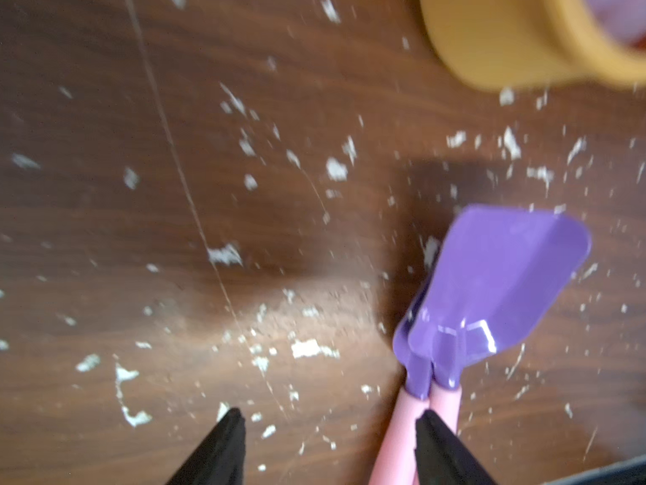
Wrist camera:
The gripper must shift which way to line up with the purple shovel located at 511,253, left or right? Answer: Right for the purple shovel located at 511,253.
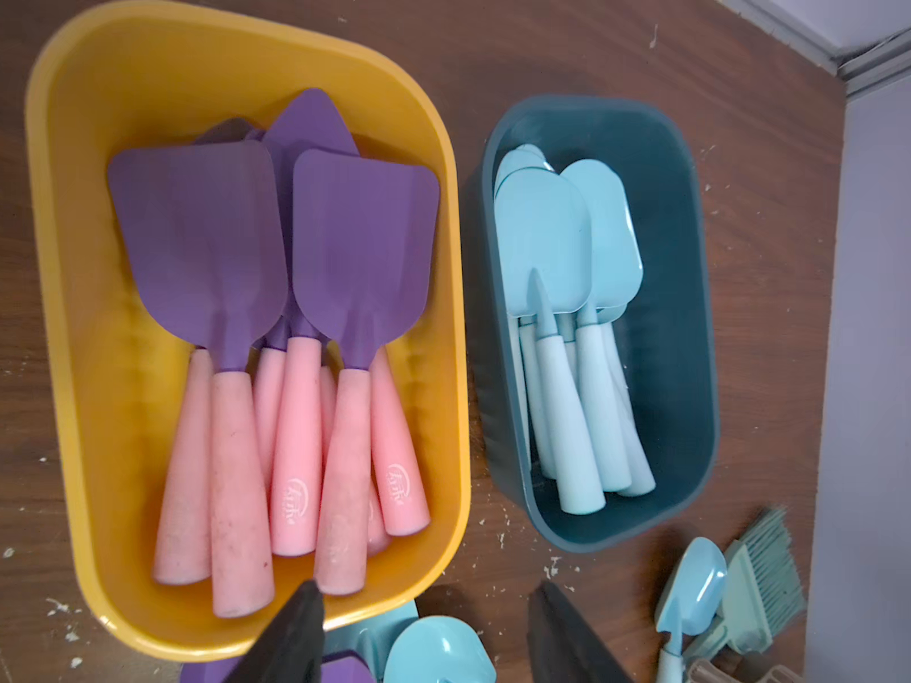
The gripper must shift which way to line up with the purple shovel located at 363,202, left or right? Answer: Left for the purple shovel located at 363,202.
